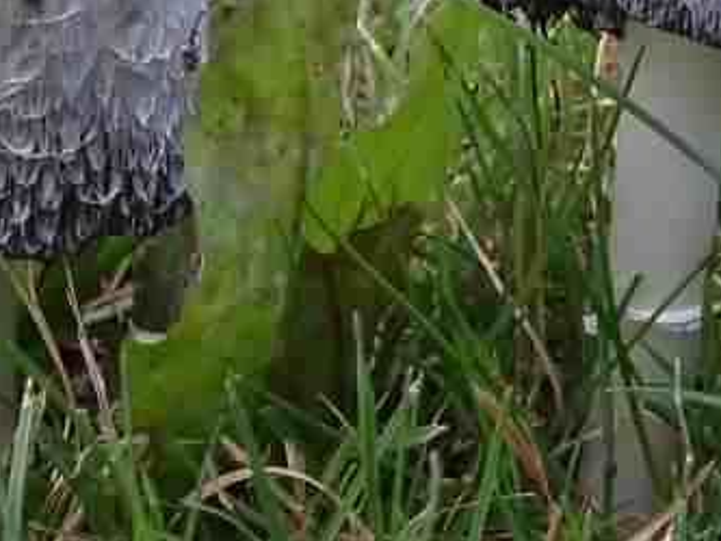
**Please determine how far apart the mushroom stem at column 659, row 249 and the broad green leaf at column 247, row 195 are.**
From the mushroom stem at column 659, row 249 to the broad green leaf at column 247, row 195 it is 2.5 in.

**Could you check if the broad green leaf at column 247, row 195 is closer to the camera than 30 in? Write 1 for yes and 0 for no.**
1

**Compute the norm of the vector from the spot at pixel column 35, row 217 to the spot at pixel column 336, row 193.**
The distance of the spot at pixel column 35, row 217 from the spot at pixel column 336, row 193 is about 2.1 in.

